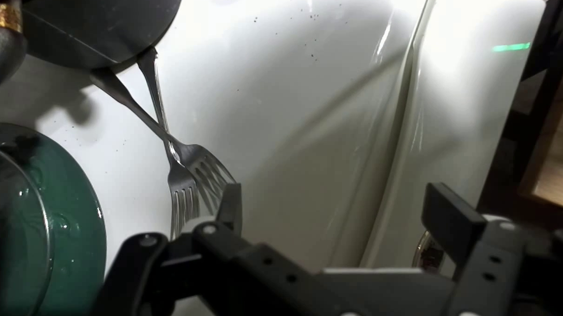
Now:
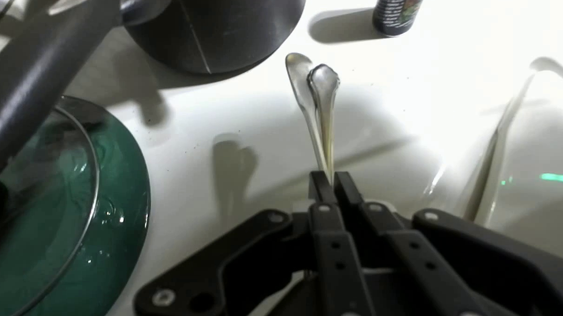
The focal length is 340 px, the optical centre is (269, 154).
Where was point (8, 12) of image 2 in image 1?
out of view
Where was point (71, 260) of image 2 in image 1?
[48, 275]
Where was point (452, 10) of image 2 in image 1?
out of view
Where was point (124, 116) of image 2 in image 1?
[48, 127]
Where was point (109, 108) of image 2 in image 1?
[31, 122]
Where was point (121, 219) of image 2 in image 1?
[77, 227]
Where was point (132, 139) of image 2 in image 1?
[62, 150]
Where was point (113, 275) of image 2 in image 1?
[89, 276]
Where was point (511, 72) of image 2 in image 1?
out of view
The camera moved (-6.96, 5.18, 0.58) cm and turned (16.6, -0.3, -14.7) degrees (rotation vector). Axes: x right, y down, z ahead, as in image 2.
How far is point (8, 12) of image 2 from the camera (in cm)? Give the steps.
Match in image 1: out of view, so can't triangulate
Depth by eye ≈ 33.6 cm
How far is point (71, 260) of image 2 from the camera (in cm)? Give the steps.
Match in image 1: (48, 275)
Lens distortion: small
Corrected for the turn = (48, 275) rotated by (-16.6, 0.3, 14.7) degrees = (-19, 327)
Shift in x = -19 − 71 = -90 px
Pixels from centre = -19 − 269 = -288 px
Depth = (focal length × move right − pixels from centre × move ahead) ÷ shift = (340 × (-6.96) − (-288) × 0.58) ÷ (-90) = (-2366.4 − (-167.04)) ÷ (-90) = -2199.36 ÷ (-90) = 24.4 cm
